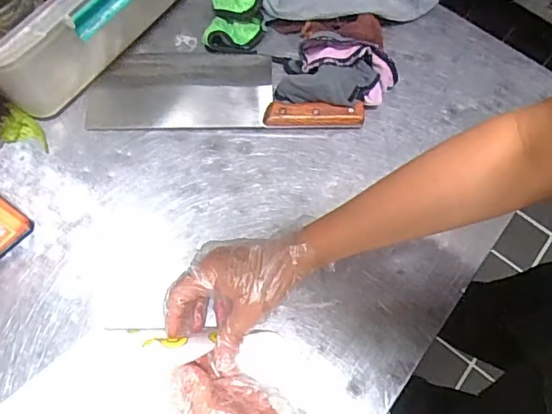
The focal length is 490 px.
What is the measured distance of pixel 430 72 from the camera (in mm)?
630

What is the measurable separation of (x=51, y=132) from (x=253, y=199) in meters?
0.253

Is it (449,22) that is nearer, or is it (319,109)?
(319,109)

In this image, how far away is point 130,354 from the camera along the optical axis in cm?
50.1

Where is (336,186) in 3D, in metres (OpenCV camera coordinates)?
(0.070, -0.024, 0.570)

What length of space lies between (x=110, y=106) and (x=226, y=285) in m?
0.292

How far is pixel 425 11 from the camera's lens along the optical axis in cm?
65.5

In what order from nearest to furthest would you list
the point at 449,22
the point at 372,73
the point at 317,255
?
the point at 317,255
the point at 372,73
the point at 449,22

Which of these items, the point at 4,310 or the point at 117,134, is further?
the point at 117,134

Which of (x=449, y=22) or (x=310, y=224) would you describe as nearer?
(x=310, y=224)

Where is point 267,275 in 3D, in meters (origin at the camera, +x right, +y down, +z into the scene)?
(-0.007, 0.058, 0.415)

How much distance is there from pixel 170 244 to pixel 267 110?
0.192 m

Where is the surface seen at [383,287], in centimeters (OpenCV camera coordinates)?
(11.7, 8.8, 53.4)

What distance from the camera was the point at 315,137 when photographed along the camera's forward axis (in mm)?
594

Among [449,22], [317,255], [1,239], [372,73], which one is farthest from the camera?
[449,22]

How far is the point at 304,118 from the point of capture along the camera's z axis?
57.3cm

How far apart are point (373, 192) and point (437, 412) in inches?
29.32

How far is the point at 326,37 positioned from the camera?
0.561m

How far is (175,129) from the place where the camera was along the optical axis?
58.2cm

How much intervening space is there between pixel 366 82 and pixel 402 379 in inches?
12.98

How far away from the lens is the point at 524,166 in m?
0.363

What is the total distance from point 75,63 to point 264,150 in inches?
9.12

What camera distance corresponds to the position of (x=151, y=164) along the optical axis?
1.872 ft
